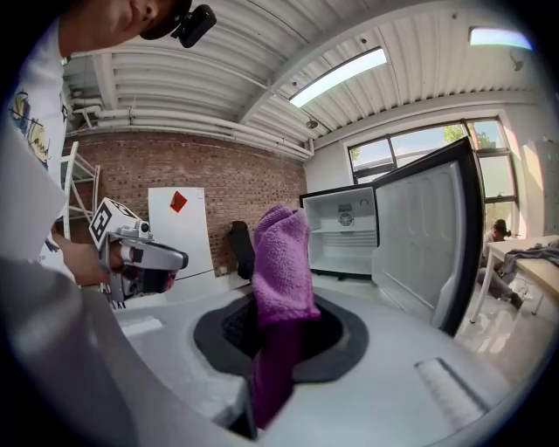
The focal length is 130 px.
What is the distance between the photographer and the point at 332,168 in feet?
8.84

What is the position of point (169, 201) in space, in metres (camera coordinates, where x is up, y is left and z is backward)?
(0.181, 0.967, -0.922)

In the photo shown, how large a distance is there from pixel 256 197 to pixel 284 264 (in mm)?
2238

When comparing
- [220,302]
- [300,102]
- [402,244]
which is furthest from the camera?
[300,102]

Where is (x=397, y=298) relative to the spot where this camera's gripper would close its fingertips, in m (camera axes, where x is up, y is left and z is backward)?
(-0.201, -0.390, -0.218)

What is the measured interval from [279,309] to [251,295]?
23 mm

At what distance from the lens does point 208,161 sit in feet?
5.49

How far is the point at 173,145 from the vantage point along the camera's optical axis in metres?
1.32

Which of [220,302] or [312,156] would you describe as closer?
[220,302]

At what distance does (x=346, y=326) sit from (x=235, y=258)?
2.08 meters

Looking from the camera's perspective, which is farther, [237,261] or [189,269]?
[237,261]

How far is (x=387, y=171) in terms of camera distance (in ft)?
6.90

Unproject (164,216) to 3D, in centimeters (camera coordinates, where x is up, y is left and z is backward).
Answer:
(4.6, 99.2, -89.1)

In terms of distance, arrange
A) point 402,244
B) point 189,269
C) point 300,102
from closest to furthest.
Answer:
point 402,244, point 189,269, point 300,102

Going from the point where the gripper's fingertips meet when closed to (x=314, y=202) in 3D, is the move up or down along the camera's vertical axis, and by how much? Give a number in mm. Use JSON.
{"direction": "up", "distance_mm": 174}

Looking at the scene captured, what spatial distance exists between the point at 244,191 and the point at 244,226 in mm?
587

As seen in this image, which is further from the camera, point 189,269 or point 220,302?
point 189,269

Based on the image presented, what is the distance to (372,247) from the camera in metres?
0.69

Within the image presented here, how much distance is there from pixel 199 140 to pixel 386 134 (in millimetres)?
3310

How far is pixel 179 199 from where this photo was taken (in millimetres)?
984

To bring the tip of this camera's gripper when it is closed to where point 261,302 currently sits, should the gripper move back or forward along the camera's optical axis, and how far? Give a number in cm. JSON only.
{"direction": "back", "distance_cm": 3.3}

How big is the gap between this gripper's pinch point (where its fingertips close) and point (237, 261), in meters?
2.03

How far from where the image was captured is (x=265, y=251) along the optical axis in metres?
0.09

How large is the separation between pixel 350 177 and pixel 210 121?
259.8 centimetres

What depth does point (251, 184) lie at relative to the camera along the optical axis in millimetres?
2171

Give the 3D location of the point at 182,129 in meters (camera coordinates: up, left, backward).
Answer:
(1.192, 1.298, -1.246)

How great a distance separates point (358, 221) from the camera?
71.4 centimetres
